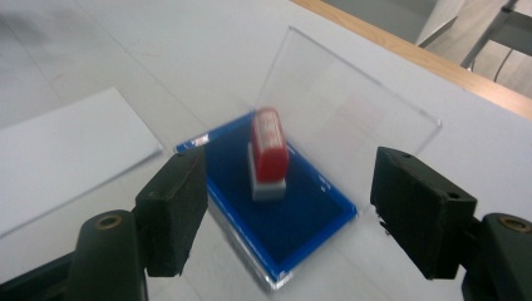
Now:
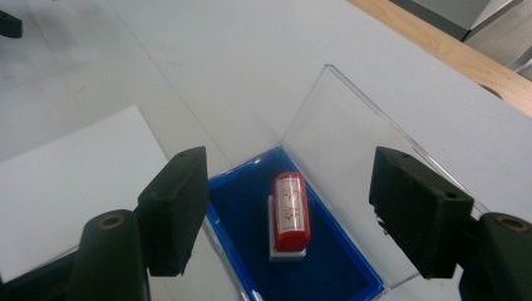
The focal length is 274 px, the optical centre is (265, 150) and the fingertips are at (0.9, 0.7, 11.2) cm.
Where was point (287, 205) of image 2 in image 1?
[266, 130]
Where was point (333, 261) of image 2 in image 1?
[311, 197]
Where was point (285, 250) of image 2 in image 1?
[266, 179]
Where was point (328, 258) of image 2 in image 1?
[306, 195]
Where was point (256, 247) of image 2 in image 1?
[239, 189]
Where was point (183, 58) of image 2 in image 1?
[158, 50]
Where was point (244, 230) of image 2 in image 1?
[227, 177]
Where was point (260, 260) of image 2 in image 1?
[245, 202]
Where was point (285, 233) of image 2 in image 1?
[265, 153]
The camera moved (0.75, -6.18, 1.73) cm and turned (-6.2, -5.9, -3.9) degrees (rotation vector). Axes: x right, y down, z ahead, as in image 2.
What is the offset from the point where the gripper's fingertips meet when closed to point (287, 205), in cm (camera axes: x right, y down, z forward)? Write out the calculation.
Same point in image 1: (266, 130)
Lens distortion: small
Without the rotation = (266, 130) rotated by (6.2, 5.9, 3.9) degrees = (297, 101)
Shift in y = 101 − 205 = -104 px
Pixels from centre = 101 − 150 = -49 px
Depth = (focal length × move down − pixels from centre × move ahead) ÷ shift = (274 × (-6.18) − (-49) × 1.73) ÷ (-104) = (-1693.32 − (-84.77)) ÷ (-104) = -1608.55 ÷ (-104) = 15.5 cm
Right of the camera = (x − centre x) × depth ÷ focal length = (287 − 265) × 15.5 ÷ 274 = 1.2 cm
Down from the camera = (y − centre y) × depth ÷ focal length = (205 − 150) × 15.5 ÷ 274 = 3.1 cm
From the fingertips = (right, down, depth) − fingertips = (1.2, 3.1, 15.5) − (0.9, 0.7, 11.2) = (0.3, 2.4, 4.3) cm
Between the fingers? no
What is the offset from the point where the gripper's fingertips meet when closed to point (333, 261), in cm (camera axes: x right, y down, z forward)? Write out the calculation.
Same point in image 1: (311, 197)
Lens distortion: small
Without the rotation = (311, 197) rotated by (6.2, 5.9, 3.9) degrees = (337, 172)
Shift in y = 172 − 261 = -89 px
Pixels from centre = 172 − 150 = 22 px
Depth = (focal length × move down − pixels from centre × move ahead) ÷ shift = (274 × (-6.18) − 22 × 1.73) ÷ (-89) = (-1693.32 − 38.06) ÷ (-89) = -1731.38 ÷ (-89) = 19.5 cm
Right of the camera = (x − centre x) × depth ÷ focal length = (333 − 265) × 19.5 ÷ 274 = 4.8 cm
Down from the camera = (y − centre y) × depth ÷ focal length = (261 − 150) × 19.5 ÷ 274 = 7.9 cm
From the fingertips = (right, down, depth) − fingertips = (4.8, 7.9, 19.5) − (0.9, 0.7, 11.2) = (3.9, 7.2, 8.3) cm
Between the fingers? no
